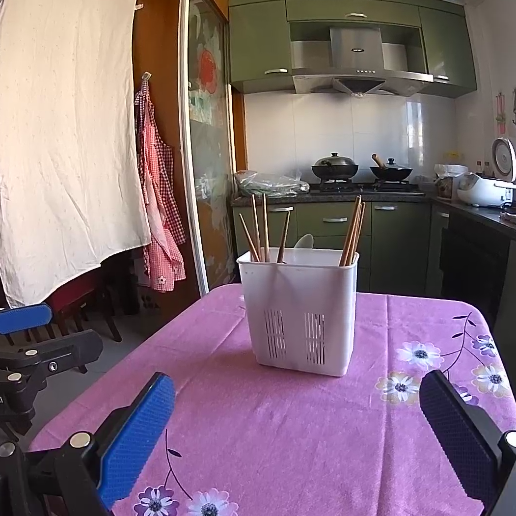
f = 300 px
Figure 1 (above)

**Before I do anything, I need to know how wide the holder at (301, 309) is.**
0.138 m

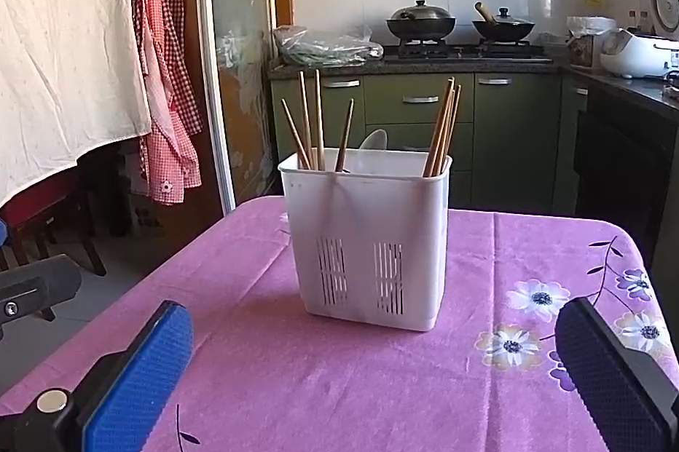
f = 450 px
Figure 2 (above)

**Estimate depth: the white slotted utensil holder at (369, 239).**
0.380 m

